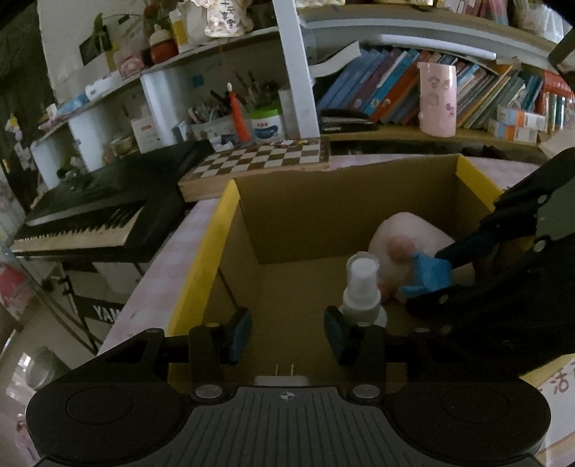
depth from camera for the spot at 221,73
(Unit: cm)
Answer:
69.9 cm or so.
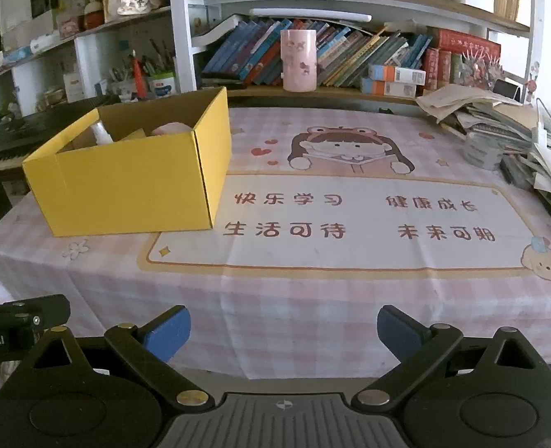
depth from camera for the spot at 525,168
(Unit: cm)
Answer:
43.6 cm or so.
